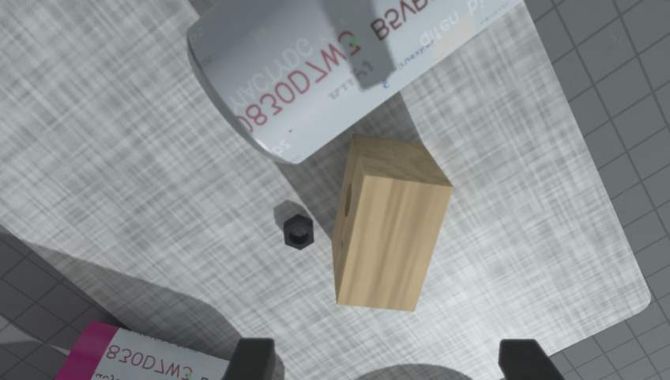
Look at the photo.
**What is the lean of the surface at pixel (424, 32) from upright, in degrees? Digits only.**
62

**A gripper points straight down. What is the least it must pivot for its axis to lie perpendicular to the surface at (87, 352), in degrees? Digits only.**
78

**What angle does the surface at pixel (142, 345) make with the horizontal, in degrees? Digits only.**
76

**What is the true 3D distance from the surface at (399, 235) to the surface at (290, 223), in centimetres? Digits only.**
7

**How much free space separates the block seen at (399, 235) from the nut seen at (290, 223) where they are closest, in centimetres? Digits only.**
1

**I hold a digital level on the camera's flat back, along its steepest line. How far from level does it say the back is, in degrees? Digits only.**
26

